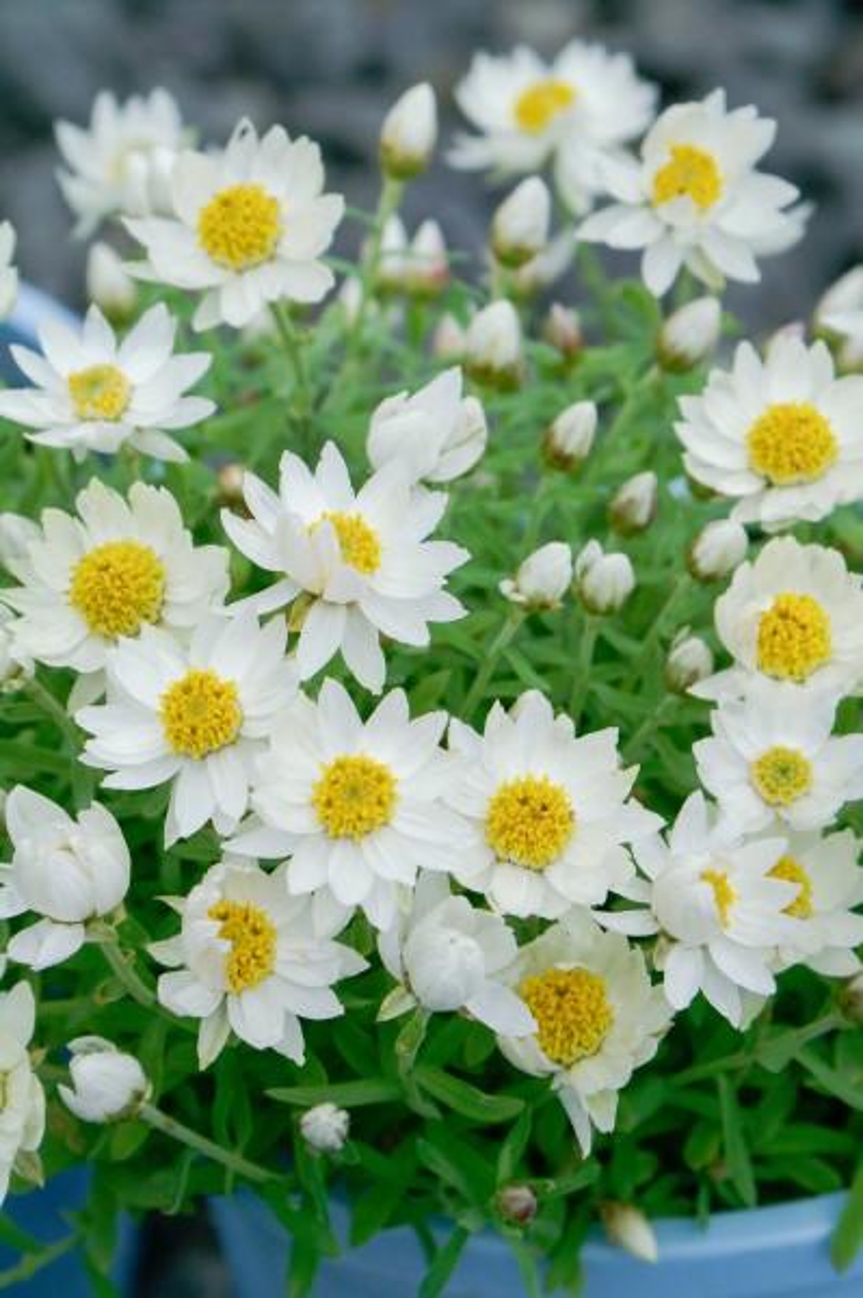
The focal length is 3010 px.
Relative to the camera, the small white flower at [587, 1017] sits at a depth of 341 millimeters.
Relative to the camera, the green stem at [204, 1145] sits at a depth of 348 millimeters.
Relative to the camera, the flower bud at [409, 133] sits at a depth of 412 millimeters.
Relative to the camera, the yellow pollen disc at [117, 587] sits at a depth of 351 millimeters.
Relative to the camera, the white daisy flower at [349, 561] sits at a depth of 341 millimeters.
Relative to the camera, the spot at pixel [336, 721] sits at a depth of 335 millimeters.
